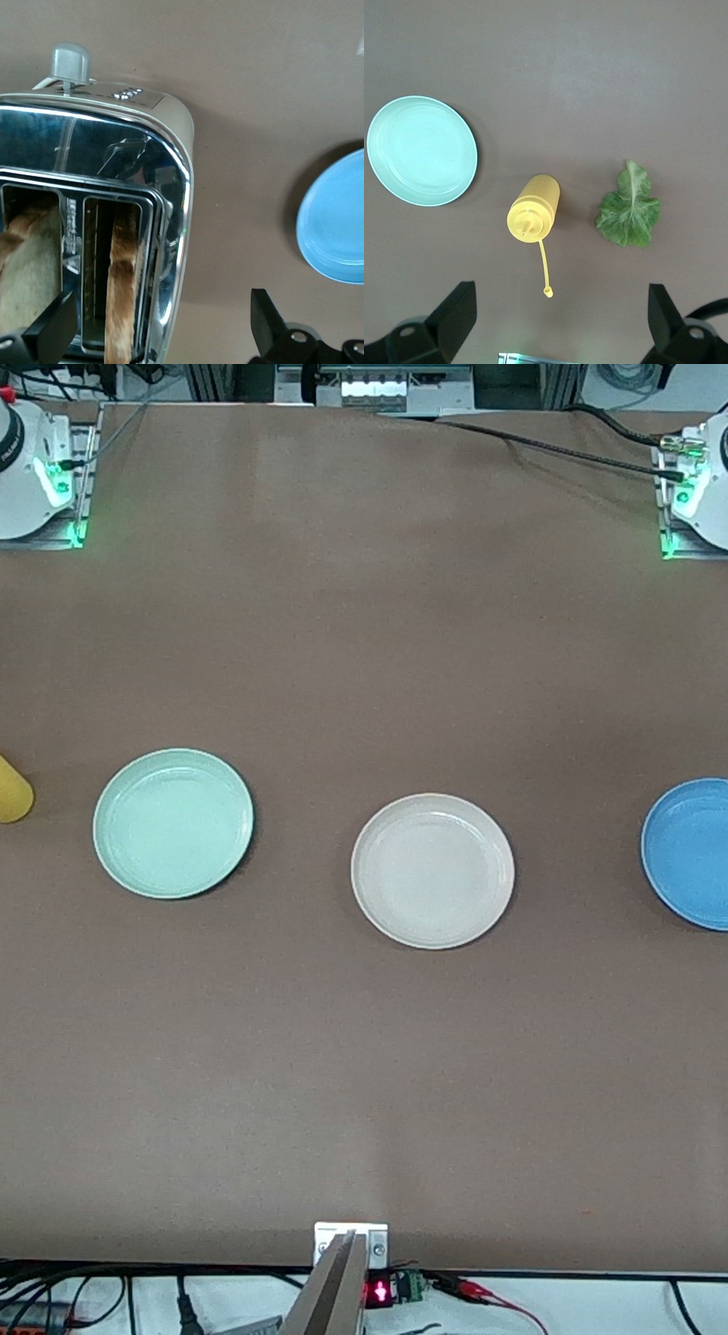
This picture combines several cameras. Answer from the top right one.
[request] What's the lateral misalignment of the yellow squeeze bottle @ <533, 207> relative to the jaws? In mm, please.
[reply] Close to 55 millimeters to the left.
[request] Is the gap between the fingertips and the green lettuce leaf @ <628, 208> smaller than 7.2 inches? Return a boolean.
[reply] false
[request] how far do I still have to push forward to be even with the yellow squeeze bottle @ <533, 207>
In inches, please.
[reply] 9.2 inches.
